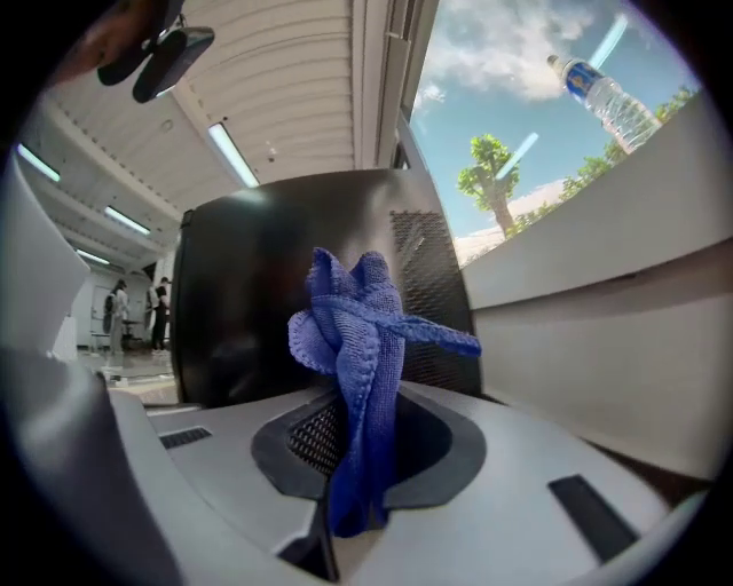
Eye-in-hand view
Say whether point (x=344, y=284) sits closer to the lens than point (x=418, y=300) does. Yep.
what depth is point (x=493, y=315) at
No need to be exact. Roughly 12 inches.
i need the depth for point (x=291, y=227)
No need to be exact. Roughly 7 inches.
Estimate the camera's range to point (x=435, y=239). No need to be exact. Roughly 7 inches.
